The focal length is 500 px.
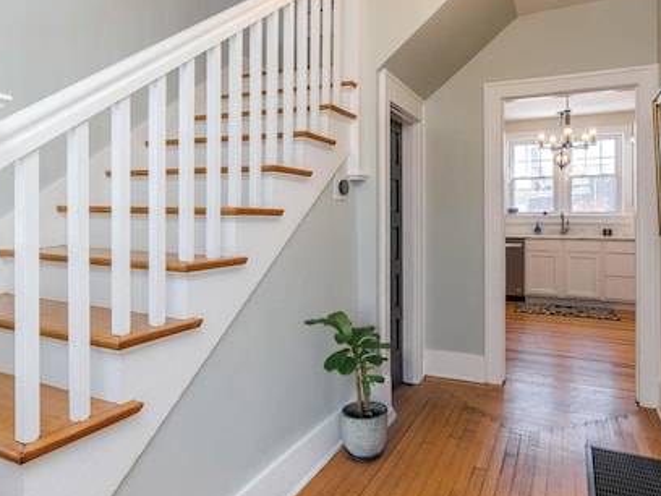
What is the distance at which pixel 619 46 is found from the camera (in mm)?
3143

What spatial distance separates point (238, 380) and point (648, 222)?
2715 millimetres

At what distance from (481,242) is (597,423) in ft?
4.20

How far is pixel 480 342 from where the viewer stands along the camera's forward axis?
365cm

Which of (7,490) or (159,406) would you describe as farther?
(159,406)

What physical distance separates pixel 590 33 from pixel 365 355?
2571mm

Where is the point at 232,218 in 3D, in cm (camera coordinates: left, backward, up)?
(36, -177, 11)

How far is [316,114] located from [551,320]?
4505 millimetres

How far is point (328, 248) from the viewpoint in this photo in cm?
247

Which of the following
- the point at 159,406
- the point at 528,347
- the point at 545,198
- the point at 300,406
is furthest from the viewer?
the point at 545,198

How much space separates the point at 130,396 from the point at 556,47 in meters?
3.34

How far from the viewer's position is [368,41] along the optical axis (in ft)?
8.90

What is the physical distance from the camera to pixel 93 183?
2329mm

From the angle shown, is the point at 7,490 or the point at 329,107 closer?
the point at 7,490

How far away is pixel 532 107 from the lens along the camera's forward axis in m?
6.79

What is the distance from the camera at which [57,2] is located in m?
2.05

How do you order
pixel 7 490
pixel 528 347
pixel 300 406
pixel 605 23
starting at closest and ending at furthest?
1. pixel 7 490
2. pixel 300 406
3. pixel 605 23
4. pixel 528 347

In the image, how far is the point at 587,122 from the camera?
283 inches

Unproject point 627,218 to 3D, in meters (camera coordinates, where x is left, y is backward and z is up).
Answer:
(-4.06, -6.96, 0.43)

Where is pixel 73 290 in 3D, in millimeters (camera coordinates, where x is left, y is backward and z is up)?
(617, -1175, -100)

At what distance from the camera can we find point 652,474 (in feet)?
8.06

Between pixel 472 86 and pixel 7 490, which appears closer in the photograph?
pixel 7 490

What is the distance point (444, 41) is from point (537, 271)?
15.6 ft
